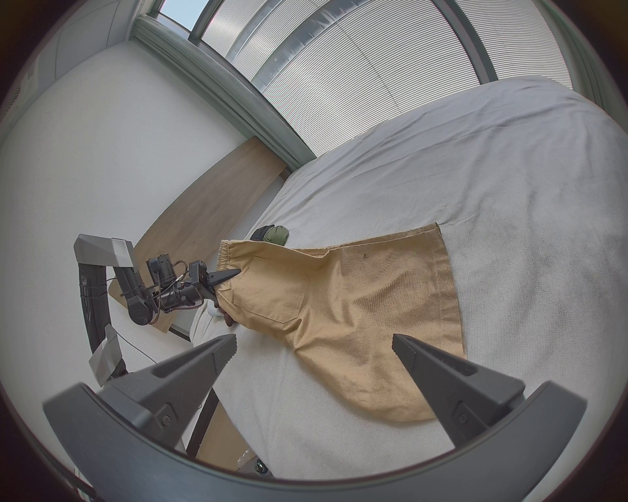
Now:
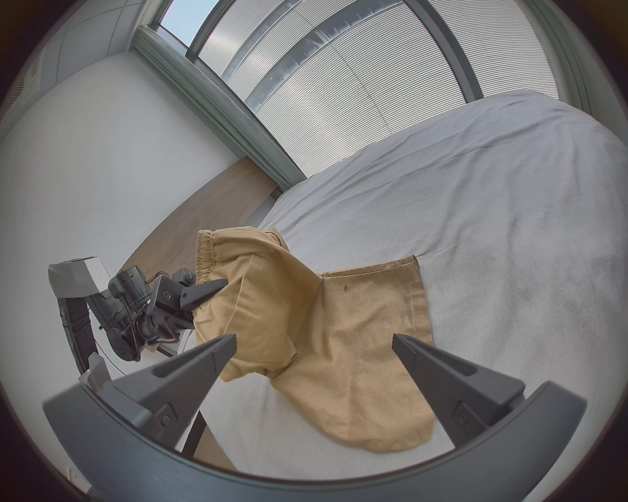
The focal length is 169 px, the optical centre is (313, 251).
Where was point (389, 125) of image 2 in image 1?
[399, 104]
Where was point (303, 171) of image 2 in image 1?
[313, 150]
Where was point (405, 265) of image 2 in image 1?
[428, 232]
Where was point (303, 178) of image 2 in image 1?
[313, 158]
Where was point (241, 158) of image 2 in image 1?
[250, 138]
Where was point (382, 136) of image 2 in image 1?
[395, 115]
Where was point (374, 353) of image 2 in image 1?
[397, 319]
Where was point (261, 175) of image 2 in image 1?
[270, 155]
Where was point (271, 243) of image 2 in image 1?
moved
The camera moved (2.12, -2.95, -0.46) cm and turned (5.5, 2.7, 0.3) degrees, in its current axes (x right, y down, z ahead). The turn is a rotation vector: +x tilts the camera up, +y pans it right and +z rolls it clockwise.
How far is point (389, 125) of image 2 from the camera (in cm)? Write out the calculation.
In image 1: (399, 104)
Lens distortion: too large to triangulate
Estimated depth ≈ 91.2 cm
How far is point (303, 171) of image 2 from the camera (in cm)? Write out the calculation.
In image 1: (313, 150)
Lens distortion: too large to triangulate
Estimated depth ≈ 138.6 cm
